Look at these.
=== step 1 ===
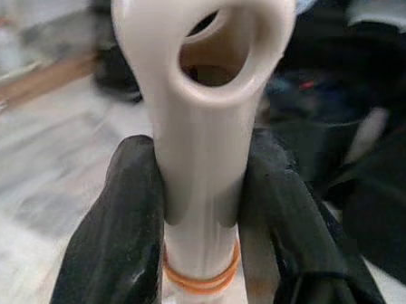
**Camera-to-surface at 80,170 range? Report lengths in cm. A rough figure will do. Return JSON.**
{"value_cm": 119}

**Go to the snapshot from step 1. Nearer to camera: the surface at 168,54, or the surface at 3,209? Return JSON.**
{"value": "surface at 168,54"}

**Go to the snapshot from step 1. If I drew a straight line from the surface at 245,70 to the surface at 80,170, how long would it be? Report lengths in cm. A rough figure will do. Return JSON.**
{"value_cm": 120}

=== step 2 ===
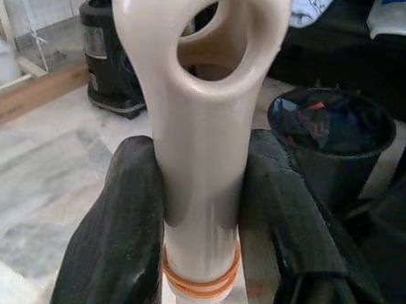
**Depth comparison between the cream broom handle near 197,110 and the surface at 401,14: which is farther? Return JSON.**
{"value": "surface at 401,14"}

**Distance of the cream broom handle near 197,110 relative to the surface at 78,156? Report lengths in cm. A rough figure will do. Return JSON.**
{"value_cm": 123}

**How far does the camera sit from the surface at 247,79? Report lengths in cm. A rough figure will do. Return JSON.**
{"value_cm": 7}

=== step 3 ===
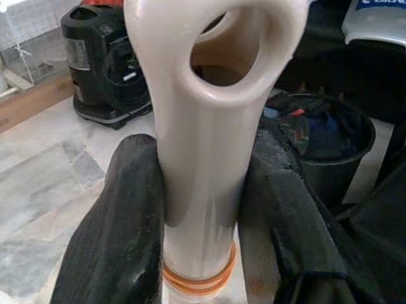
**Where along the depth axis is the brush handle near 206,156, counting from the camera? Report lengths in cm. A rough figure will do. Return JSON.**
{"value_cm": 8}

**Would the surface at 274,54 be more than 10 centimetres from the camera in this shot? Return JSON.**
{"value": false}

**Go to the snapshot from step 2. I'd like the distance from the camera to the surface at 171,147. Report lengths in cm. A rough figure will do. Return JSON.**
{"value_cm": 7}

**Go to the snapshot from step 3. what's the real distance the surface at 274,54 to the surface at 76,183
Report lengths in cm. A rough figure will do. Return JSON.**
{"value_cm": 118}

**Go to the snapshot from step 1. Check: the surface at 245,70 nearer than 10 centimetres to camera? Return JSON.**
{"value": true}

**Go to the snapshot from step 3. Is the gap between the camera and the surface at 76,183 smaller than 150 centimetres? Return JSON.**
{"value": true}

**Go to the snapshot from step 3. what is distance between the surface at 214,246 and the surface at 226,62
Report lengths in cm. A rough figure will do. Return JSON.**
{"value_cm": 5}

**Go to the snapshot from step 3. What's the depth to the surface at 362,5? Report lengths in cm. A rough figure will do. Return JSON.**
{"value_cm": 86}

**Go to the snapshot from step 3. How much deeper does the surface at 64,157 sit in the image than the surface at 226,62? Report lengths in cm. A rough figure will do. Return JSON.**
{"value_cm": 119}

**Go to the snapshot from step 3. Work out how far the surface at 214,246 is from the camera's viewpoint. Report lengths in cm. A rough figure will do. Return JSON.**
{"value_cm": 10}

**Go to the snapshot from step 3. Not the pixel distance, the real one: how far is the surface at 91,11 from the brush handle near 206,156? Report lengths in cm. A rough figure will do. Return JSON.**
{"value_cm": 131}

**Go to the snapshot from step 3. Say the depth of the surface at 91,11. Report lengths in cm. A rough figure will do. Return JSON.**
{"value_cm": 123}

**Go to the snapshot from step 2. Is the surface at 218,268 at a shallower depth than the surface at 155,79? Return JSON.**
{"value": false}

